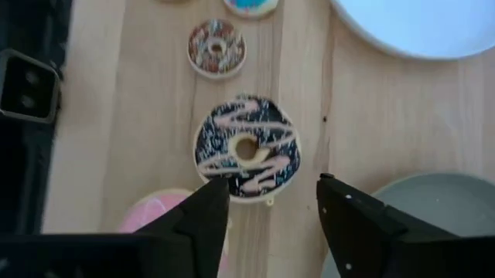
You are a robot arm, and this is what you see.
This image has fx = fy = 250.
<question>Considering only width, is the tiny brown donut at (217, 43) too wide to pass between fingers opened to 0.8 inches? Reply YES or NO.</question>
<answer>YES.</answer>
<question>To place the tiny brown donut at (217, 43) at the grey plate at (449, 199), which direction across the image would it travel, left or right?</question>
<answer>Right.</answer>
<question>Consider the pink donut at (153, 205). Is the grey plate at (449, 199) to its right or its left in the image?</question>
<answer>Right.</answer>
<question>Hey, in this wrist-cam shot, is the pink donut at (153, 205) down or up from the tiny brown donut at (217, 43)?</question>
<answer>Down.</answer>
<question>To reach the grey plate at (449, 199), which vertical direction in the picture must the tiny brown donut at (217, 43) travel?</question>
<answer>Down.</answer>
